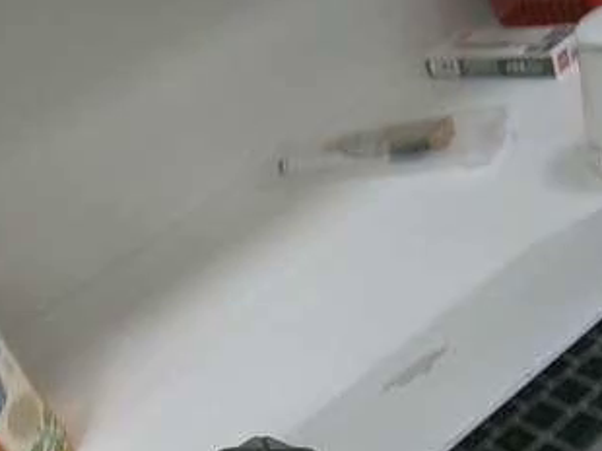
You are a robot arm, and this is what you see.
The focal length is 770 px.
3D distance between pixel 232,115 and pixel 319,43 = 11.0 cm
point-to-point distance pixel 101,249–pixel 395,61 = 34.6 cm
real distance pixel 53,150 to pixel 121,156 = 5.8 cm
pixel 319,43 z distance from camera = 72.4 cm
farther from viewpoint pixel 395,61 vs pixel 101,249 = pixel 395,61
